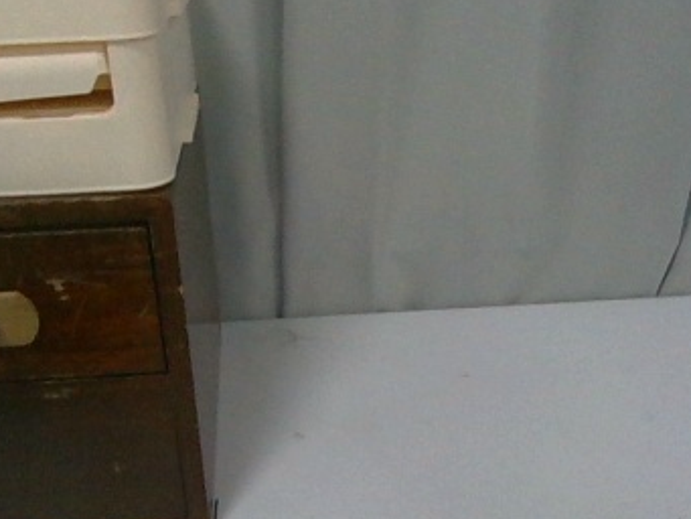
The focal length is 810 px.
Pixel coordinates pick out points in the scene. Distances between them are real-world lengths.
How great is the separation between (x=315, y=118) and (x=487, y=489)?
298 millimetres

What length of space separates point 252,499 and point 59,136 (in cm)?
26.0

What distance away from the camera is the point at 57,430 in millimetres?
413

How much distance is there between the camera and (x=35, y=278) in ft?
1.224

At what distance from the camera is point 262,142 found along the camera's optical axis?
633 millimetres

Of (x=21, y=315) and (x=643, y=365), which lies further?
(x=643, y=365)

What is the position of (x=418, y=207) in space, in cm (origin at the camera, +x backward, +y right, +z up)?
(-66.7, 5.8, 4.0)

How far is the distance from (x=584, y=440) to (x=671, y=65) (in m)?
0.287

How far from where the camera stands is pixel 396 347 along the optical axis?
0.673 meters

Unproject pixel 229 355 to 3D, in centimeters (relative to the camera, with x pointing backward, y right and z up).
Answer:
(-66.0, -9.6, -8.0)

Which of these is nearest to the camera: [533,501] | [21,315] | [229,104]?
[21,315]

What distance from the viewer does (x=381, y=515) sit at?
0.489 m

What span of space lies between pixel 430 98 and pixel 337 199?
0.105 m

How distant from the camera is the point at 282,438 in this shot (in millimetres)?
558

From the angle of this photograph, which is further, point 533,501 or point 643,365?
point 643,365

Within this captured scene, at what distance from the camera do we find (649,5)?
60.9 cm

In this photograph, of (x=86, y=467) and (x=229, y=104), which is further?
(x=229, y=104)

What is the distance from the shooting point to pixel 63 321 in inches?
15.18

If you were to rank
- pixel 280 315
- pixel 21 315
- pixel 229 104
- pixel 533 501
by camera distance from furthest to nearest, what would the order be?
pixel 280 315 > pixel 229 104 > pixel 533 501 > pixel 21 315

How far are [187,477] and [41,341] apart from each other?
0.376 ft

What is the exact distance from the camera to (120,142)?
361mm

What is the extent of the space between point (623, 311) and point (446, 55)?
0.289 m

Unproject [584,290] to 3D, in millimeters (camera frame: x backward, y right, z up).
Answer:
(-726, 210, -29)
